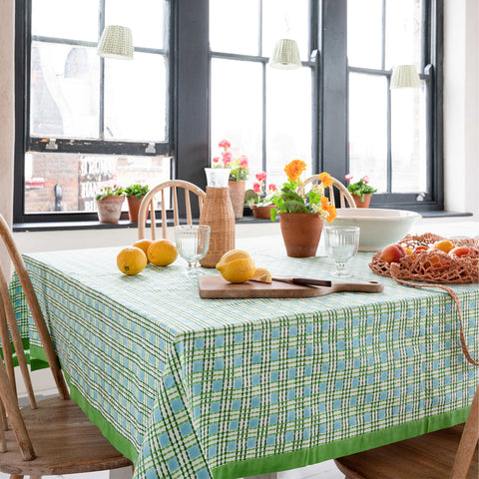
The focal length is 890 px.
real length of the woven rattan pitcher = 0.27m
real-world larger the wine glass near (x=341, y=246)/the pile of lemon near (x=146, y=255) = The pile of lemon
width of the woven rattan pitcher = 0.09m
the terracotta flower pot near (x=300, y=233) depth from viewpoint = 2.63m
